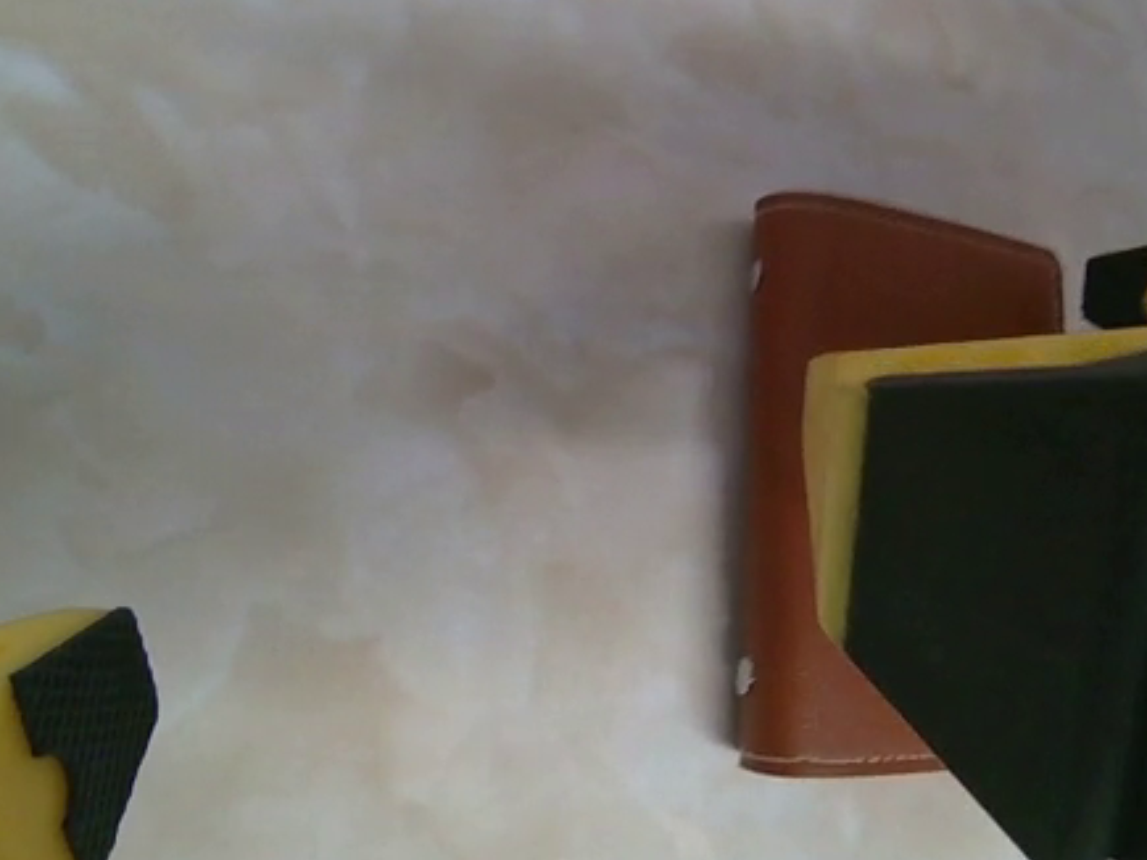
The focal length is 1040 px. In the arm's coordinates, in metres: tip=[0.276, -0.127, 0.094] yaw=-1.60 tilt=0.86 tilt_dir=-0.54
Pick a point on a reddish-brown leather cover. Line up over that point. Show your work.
Reddish-brown leather cover: pixel (850, 275)
Where the gripper would land: (391, 629)
Error right in the image ≈ 0.078 m
Error up in the image ≈ 0.064 m
Image right, in the arm's axes = (cos(yaw), sin(yaw)) = (cos(-1.60), sin(-1.60)) = (-0.029, -1.000)
Image up, in the arm's axes = (-sin(yaw), cos(yaw)) = (1.000, -0.029)
Move = error right * image right + error up * image up = 0.078 * (-0.029, -1.000) + 0.064 * (1.000, -0.029) = (0.062, -0.080) m
New position = tip + move = (0.276, -0.127) + (0.062, -0.080) = (0.338, -0.207) m
Distance to move = sqrt(0.062^2 + (-0.080)^2) = 0.101 m
Lined up before the move (within 0.02 m)? 0.101 >= 0.02, so no
